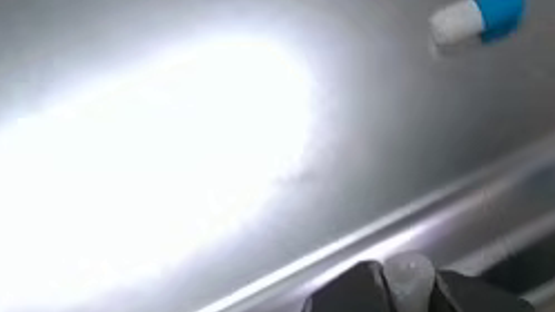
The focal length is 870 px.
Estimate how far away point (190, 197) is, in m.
0.177
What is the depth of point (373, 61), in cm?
18.4
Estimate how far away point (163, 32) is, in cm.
18.9
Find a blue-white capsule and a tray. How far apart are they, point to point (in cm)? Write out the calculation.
Blue-white capsule: at (484, 14), depth ≈ 18.1 cm
Tray: at (54, 179), depth ≈ 18.0 cm
Gap across the image ≈ 9.6 cm
Depth gap = 18.1 - 18.0 = 0.1 cm
Distance = √(gap across the image² + depth gap²) = √(9.6² + 0.1²) = 9.6 cm
